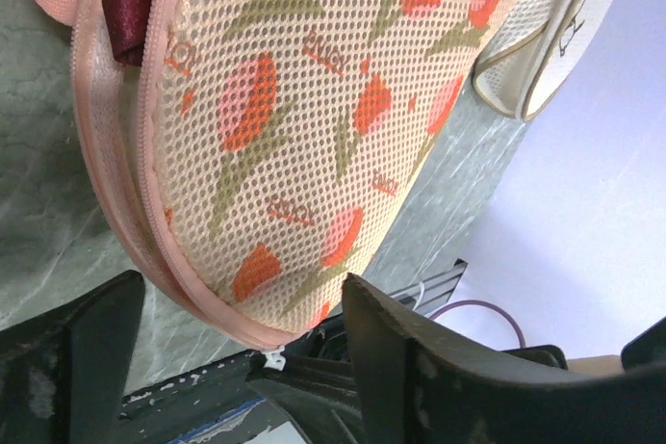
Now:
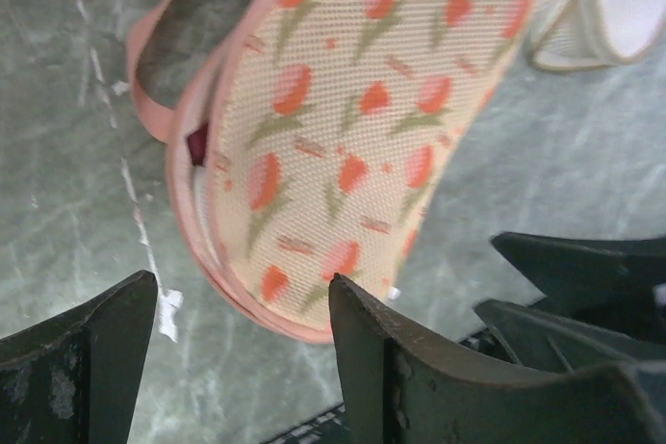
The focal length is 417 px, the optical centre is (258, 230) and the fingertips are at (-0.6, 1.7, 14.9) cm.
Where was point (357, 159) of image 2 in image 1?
[382, 84]
